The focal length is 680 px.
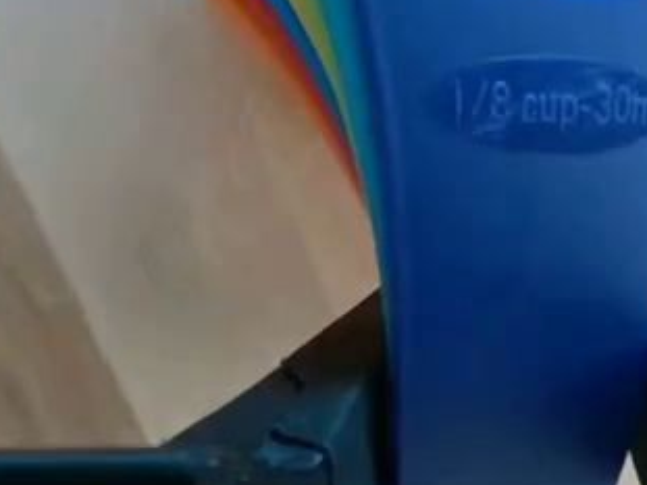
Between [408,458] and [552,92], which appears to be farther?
[408,458]

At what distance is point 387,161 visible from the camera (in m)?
0.064

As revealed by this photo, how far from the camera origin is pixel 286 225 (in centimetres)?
14.1

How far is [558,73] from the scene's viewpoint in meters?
0.059

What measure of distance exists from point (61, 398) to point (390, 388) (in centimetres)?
8.9

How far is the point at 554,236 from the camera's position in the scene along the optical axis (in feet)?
0.220

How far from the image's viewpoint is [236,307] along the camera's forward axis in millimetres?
143

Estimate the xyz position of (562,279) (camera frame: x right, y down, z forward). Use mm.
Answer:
(26, 4, 70)

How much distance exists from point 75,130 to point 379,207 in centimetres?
8.8

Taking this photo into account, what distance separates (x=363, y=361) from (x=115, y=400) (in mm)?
84

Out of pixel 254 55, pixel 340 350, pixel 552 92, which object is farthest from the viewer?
pixel 254 55

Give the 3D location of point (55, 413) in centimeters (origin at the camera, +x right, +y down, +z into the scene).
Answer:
(-5.1, 3.3, 14.5)

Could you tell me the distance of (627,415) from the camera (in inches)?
3.16

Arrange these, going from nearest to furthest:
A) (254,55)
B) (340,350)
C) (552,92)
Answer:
(552,92) → (340,350) → (254,55)

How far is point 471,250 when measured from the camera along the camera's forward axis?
0.068 metres

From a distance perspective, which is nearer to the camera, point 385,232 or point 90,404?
point 385,232

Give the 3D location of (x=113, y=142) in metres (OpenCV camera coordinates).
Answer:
(-0.039, -0.019, 0.137)

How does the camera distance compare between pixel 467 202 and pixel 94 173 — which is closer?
pixel 467 202

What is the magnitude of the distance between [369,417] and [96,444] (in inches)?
3.55

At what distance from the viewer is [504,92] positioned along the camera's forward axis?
0.060m

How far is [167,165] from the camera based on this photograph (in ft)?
0.453

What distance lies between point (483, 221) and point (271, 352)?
86mm
